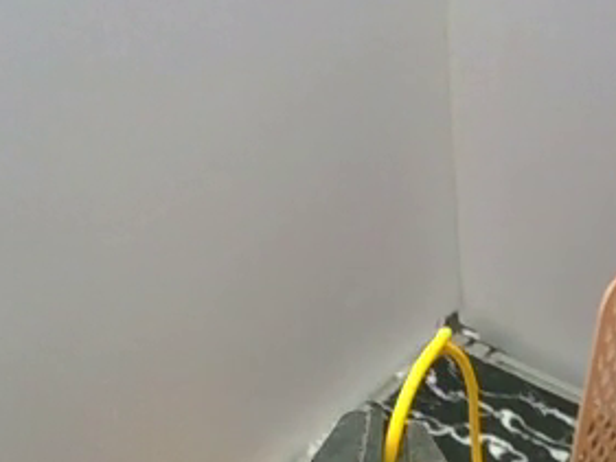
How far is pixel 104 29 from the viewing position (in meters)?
0.70

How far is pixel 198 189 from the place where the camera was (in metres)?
0.80

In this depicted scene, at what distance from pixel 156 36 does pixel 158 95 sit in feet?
0.14

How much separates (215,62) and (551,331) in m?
0.48

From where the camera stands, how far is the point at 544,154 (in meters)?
0.92

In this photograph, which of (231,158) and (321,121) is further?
(321,121)

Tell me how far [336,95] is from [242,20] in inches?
5.11

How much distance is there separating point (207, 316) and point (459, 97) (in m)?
0.35

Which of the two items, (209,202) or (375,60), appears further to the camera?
(375,60)

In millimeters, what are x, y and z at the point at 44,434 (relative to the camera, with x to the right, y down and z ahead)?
(-204, 161, 754)

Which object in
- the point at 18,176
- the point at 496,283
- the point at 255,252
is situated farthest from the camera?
the point at 496,283

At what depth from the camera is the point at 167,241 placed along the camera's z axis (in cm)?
78.9

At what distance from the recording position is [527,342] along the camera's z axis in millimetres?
1035

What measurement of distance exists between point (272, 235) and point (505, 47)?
0.28 meters

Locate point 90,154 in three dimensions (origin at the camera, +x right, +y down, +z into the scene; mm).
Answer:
(-156, -55, 719)

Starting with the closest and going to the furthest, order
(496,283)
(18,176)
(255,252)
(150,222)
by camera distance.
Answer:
(18,176)
(150,222)
(255,252)
(496,283)

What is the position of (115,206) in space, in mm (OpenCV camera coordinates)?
(-145, -17, 744)

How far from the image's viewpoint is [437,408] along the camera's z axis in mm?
978

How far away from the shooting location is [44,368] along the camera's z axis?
73.9cm

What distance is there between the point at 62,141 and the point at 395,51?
0.35 metres

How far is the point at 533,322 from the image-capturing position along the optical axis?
102.9 cm

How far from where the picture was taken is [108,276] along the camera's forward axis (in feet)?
2.48

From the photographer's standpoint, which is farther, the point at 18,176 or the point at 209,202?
the point at 209,202
